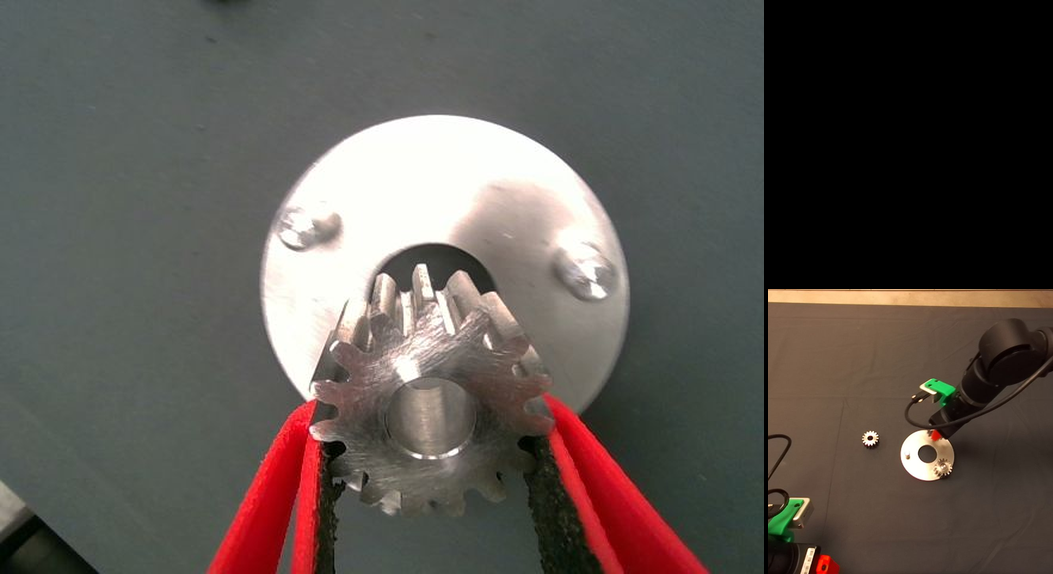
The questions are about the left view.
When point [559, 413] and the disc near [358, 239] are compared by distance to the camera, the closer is point [559, 413].
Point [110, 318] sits 20.8 centimeters from the camera.
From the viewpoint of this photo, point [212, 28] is 16.7 centimeters away.
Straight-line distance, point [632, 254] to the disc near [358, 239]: 9.8 centimeters.
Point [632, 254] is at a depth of 16.1 centimeters.
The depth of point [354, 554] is 22.0 centimeters.
